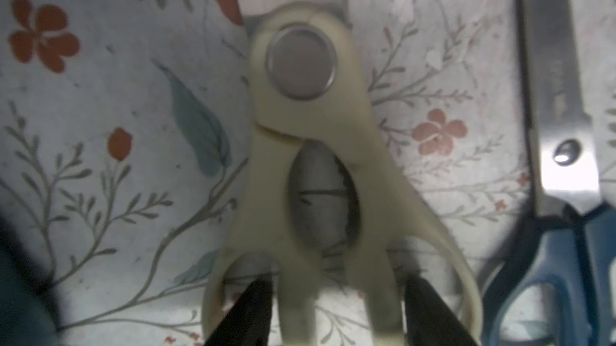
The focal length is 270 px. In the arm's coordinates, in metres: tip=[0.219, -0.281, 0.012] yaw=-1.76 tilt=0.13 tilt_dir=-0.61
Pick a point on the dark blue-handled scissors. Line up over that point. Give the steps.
Dark blue-handled scissors: at (585, 274)
Where the gripper would land: (335, 290)
Offset right in the image ≈ 0.078 m
Offset up in the image ≈ 0.012 m
Image right, in the arm's axes = (cos(yaw), sin(yaw)) = (cos(-1.76), sin(-1.76)) = (-0.188, -0.982)
Image up, in the arm's axes = (-sin(yaw), cos(yaw)) = (0.982, -0.188)
Move = offset right × image right + offset up × image up = 0.078 × (-0.188, -0.982) + 0.012 × (0.982, -0.188) = (-0.003, -0.079) m
Target = tip + move = (0.219, -0.281) + (-0.003, -0.079) = (0.216, -0.360) m
Length of the move = √((-0.003)² + (-0.079)²) = 0.079 m
Lined up already (within 0.02 m)? 0.079 ≥ 0.02, so no
